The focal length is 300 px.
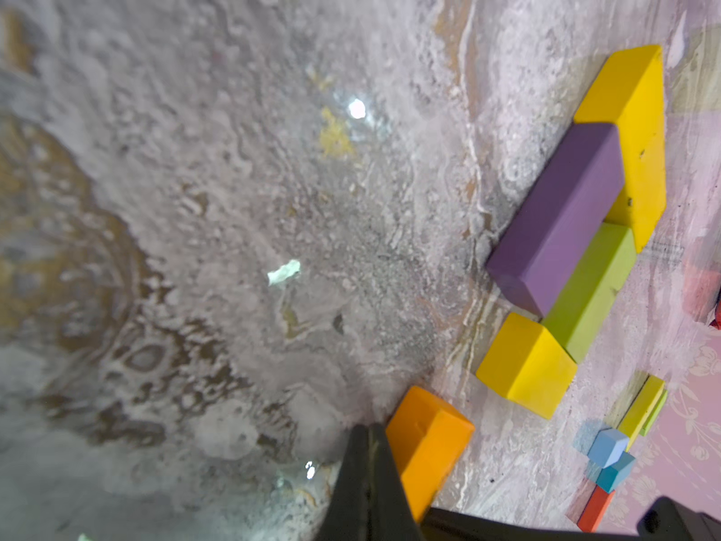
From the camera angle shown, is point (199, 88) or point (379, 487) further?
point (379, 487)

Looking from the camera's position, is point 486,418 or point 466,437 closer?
point 466,437

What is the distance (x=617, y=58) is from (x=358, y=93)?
109 millimetres

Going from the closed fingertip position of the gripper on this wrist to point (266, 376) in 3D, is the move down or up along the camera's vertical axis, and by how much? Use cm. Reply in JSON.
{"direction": "up", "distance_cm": 2.6}

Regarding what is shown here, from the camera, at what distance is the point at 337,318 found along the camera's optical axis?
78 mm

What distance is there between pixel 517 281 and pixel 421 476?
0.214ft

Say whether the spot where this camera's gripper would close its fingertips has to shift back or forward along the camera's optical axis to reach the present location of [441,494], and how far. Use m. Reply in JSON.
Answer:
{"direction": "forward", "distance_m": 0.046}

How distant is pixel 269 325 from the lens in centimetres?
6.8

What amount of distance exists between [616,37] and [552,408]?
14.8 centimetres

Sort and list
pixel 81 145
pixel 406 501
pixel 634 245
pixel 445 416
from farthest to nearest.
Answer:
pixel 634 245 > pixel 445 416 > pixel 406 501 > pixel 81 145

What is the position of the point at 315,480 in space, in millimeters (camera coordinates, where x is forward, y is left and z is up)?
(92, 13, -59)

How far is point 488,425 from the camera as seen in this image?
14.9 cm

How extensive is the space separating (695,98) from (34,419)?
30.3 centimetres

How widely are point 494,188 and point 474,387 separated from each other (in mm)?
79

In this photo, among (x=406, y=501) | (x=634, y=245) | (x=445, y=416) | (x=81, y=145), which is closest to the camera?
(x=81, y=145)

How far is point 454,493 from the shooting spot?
0.151m

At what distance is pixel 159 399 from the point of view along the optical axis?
60 millimetres

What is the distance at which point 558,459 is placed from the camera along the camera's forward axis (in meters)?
0.243

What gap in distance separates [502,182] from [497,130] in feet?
0.052

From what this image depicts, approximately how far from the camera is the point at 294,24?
5.3 cm

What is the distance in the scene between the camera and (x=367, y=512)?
0.210 feet

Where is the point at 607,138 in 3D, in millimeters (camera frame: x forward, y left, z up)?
(98, -82, 41)

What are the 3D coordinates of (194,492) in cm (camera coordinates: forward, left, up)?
(7.1, 3.8, -4.7)

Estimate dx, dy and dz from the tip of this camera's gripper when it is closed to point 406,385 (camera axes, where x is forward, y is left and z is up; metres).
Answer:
(0.006, -0.013, 0.013)

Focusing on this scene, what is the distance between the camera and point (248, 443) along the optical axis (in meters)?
0.075

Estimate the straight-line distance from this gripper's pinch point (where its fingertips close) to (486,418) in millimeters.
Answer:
78
